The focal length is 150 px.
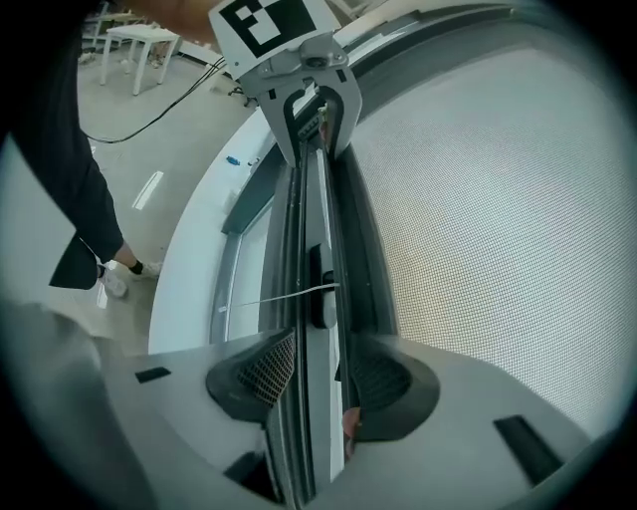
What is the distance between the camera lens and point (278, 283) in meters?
0.20

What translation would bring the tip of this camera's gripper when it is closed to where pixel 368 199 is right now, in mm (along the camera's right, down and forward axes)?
(48, -103, 18)

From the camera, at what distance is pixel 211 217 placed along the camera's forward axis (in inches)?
29.79

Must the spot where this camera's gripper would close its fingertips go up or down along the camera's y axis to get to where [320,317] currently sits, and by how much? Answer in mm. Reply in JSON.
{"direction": "down", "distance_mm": 23}

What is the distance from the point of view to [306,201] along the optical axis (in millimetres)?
260

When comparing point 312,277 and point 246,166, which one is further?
point 246,166

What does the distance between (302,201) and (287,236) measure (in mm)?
75

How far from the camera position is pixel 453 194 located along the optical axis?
0.14 meters

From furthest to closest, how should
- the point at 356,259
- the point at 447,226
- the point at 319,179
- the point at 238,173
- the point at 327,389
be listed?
1. the point at 238,173
2. the point at 319,179
3. the point at 327,389
4. the point at 447,226
5. the point at 356,259

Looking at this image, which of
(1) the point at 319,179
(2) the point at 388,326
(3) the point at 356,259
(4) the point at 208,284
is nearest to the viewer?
(2) the point at 388,326

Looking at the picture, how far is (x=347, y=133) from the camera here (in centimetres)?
14.4

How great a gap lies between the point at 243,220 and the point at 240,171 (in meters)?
0.57

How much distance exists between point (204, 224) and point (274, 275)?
2.669ft

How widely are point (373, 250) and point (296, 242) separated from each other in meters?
0.14

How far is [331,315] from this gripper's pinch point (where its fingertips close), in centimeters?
7.7

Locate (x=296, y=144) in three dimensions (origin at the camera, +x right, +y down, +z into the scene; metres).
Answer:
(-0.031, -0.131, 0.152)

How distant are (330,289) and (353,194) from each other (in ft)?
0.38

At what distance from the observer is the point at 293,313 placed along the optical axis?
0.18 meters

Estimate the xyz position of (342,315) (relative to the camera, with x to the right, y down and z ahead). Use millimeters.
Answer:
(15, 42, 103)

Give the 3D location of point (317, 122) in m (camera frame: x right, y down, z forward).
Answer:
(-0.013, -0.349, 0.313)

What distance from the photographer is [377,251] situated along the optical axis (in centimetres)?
10.9

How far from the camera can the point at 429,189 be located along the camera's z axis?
0.16 meters

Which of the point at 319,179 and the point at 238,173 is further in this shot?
the point at 238,173

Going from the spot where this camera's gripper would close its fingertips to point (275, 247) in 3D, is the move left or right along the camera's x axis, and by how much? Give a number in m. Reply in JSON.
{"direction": "left", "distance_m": 0.070}

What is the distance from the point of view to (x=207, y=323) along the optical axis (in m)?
0.60

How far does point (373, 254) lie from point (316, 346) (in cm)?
14.0

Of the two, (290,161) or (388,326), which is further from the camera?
(290,161)
